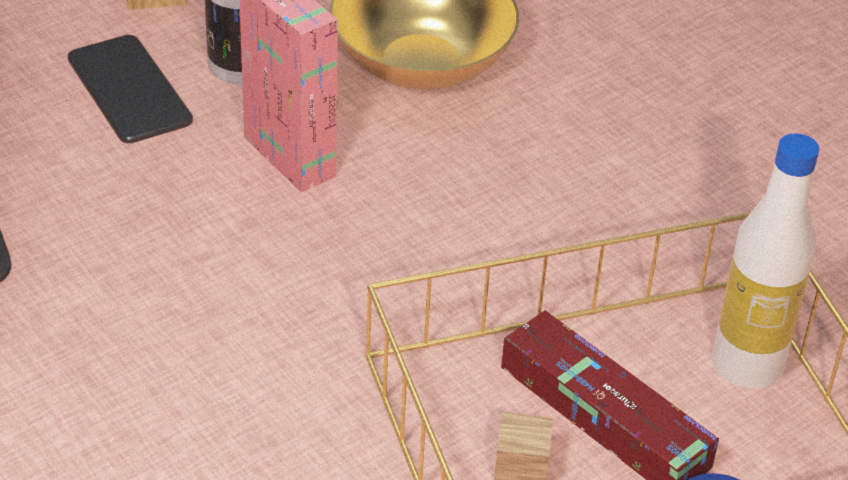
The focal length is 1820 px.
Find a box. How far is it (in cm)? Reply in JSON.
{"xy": [607, 401], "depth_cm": 141.4}
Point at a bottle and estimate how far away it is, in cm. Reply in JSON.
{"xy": [769, 272], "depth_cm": 139.4}
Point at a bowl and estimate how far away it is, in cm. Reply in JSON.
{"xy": [425, 38], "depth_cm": 180.2}
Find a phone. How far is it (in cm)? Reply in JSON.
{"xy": [129, 89], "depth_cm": 171.6}
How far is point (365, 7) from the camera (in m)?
1.794
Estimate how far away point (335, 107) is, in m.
1.593
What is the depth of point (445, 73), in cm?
168.3
